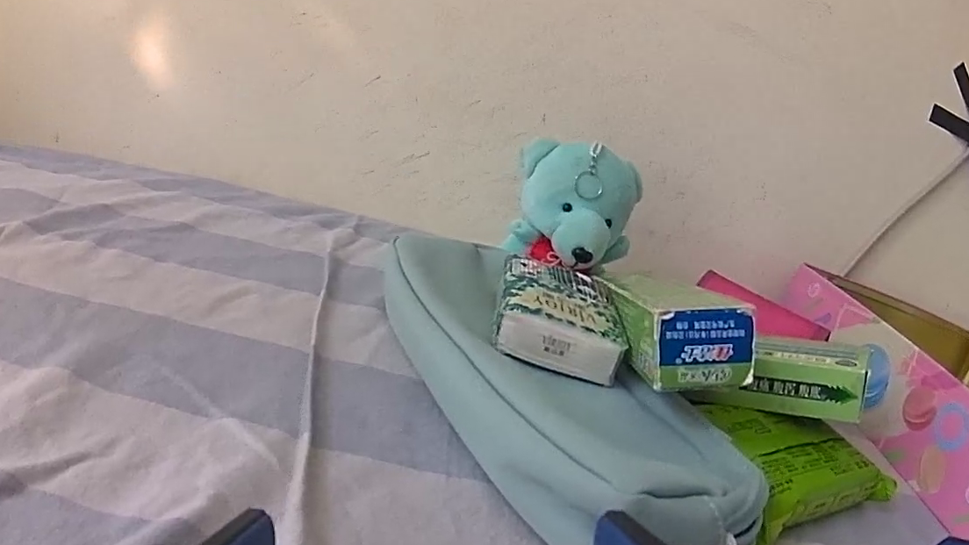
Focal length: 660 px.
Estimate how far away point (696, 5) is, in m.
0.408
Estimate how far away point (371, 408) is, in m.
0.258
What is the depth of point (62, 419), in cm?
20.0
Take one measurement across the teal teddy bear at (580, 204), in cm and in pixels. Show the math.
Actual span: about 7.0 cm
Edge pixels: (521, 191), (629, 215)
Apparent span = sqrt((629 - 521)^2 + (215 - 191)^2) = 111 px
